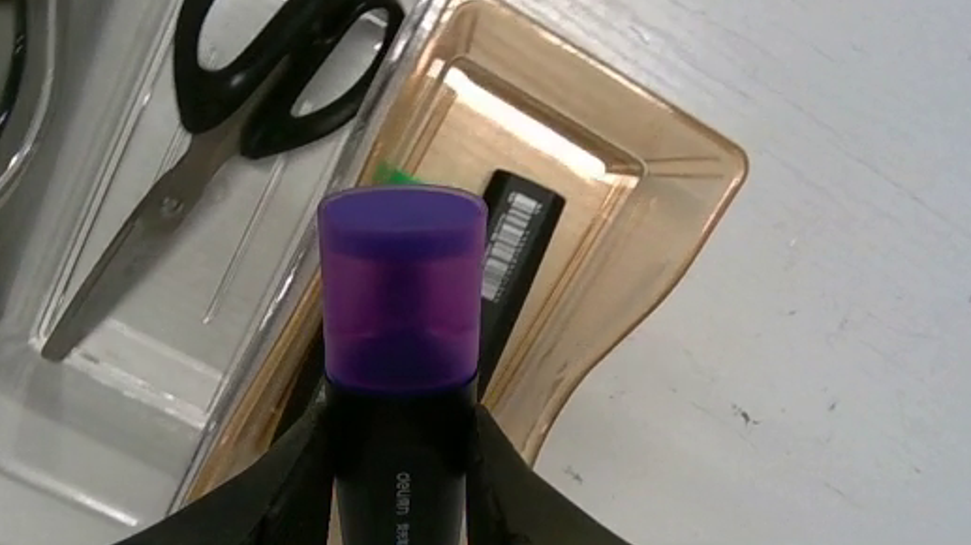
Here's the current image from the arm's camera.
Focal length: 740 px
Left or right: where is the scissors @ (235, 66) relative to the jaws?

left

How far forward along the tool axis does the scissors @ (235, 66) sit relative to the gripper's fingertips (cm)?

9.6 cm

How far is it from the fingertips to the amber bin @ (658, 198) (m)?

0.117 m

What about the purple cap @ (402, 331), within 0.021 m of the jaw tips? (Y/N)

N

